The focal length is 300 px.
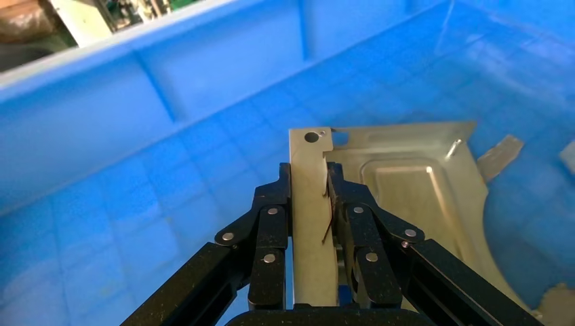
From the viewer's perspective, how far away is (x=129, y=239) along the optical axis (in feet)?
0.872

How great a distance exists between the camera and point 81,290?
0.792ft

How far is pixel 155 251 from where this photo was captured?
256 mm

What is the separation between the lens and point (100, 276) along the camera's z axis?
24.7 cm

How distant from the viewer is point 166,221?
0.273 meters

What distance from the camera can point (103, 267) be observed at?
25.2 cm
